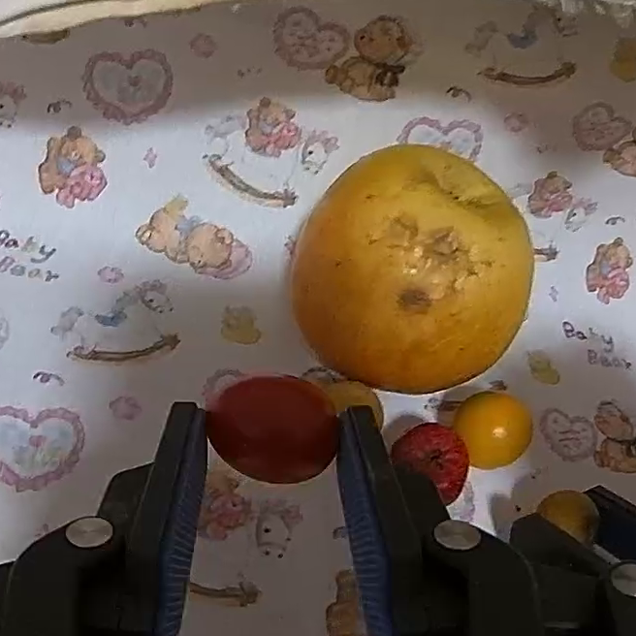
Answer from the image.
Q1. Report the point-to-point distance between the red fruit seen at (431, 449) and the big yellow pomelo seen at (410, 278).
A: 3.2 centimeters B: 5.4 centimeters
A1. B

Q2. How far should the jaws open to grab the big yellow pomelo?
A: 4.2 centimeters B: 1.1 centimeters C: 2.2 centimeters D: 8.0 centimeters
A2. D

